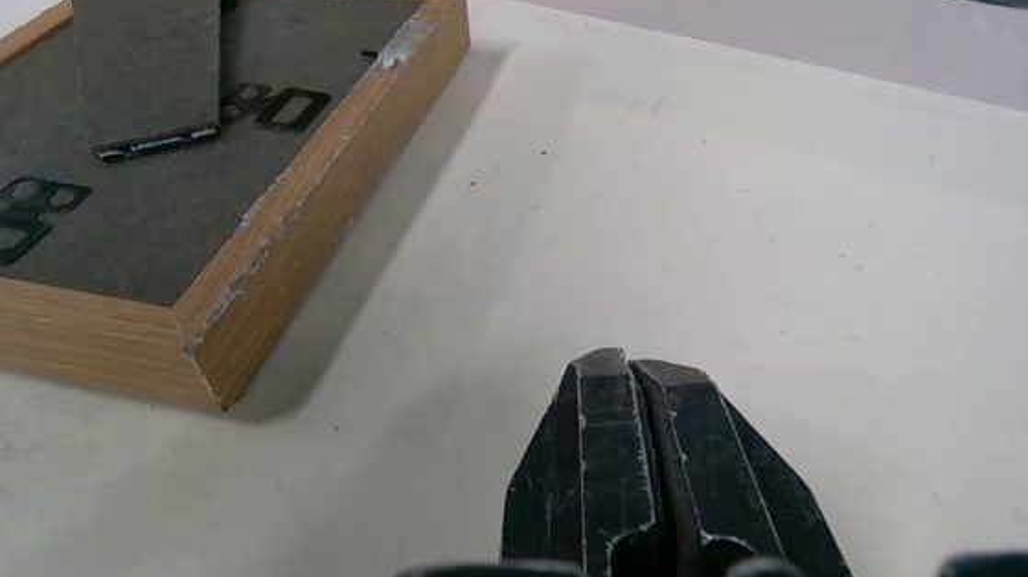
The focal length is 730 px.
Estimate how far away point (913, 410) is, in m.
0.14
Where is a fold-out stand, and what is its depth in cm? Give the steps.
Location: (142, 43)
Edge pixels: (74, 44), (219, 44)
Size in the image = 219 - 74 = 145 px
Physical size ≈ 4.0 cm
Distance = focal length * physical size / size in the image = 730 * 4.0 / 145 = 20.1 cm
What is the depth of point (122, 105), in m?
0.17
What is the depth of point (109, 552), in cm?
12.3
